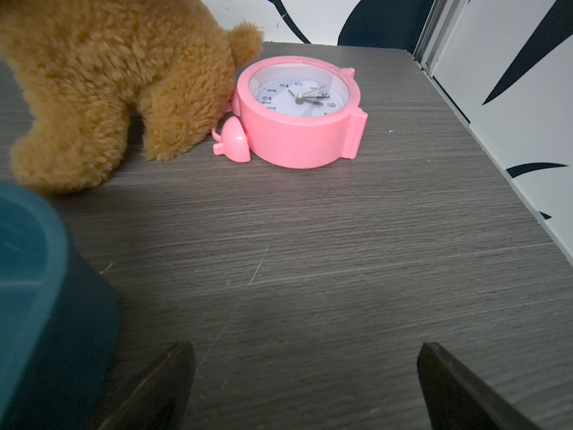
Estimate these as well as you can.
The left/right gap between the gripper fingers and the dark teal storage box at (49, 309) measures 8.2 centimeters left.
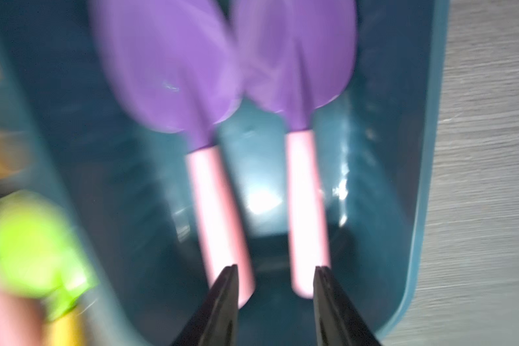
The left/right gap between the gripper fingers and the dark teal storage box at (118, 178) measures 9.8 centimeters left.
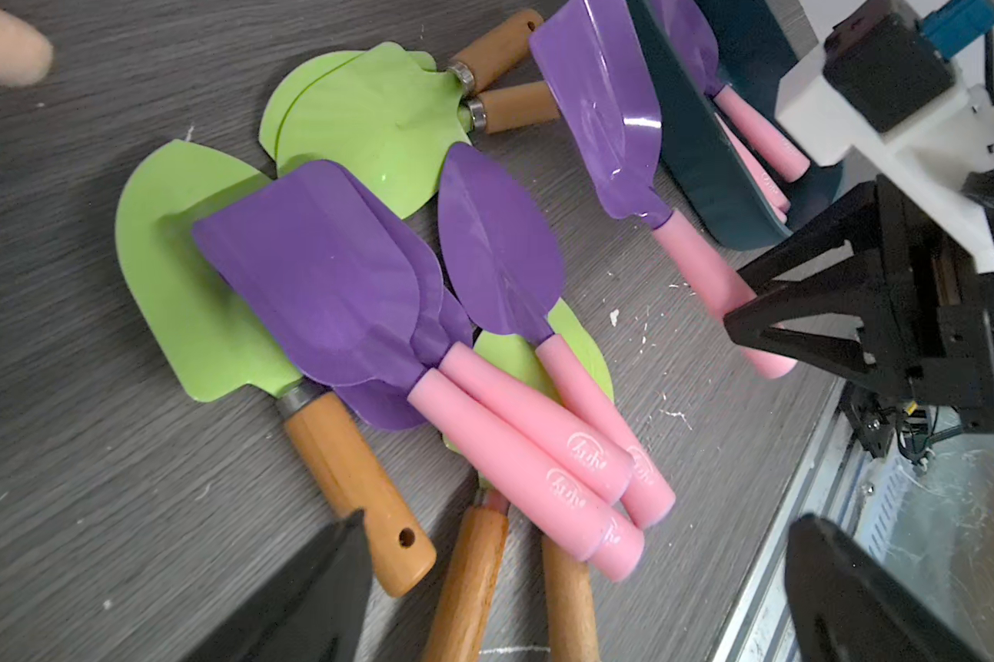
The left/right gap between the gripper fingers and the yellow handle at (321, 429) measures 9.6 centimeters left.
